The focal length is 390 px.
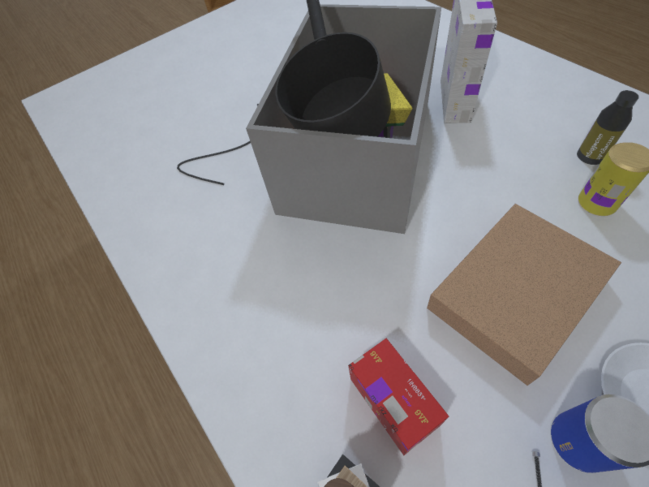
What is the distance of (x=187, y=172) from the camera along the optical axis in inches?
34.55

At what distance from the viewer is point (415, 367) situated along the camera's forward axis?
593 millimetres

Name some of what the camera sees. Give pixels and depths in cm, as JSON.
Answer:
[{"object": "box", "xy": [397, 396], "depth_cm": 49.9}, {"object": "bottle", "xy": [608, 128], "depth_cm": 70.3}, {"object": "can", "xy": [615, 178], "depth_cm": 63.3}]

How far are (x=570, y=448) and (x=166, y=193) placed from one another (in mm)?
829

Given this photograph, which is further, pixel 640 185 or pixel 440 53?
pixel 440 53

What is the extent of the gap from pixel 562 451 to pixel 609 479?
0.217 ft

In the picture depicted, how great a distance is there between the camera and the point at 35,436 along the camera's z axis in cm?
135.2

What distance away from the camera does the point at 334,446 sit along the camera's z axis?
1.789 feet

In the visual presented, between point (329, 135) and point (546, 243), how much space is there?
1.275 feet

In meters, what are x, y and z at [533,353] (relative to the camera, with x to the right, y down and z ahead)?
(0.288, 0.152, 0.536)

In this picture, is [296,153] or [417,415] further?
[296,153]

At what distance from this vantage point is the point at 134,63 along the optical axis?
45.50 inches

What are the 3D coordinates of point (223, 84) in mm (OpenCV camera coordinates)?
(-274, -432, 1052)

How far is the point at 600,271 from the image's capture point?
59.1 centimetres

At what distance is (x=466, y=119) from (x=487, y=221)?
0.903 feet

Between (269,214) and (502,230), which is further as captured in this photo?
(269,214)

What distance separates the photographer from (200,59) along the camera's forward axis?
44.52 inches

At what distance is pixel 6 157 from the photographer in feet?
7.275
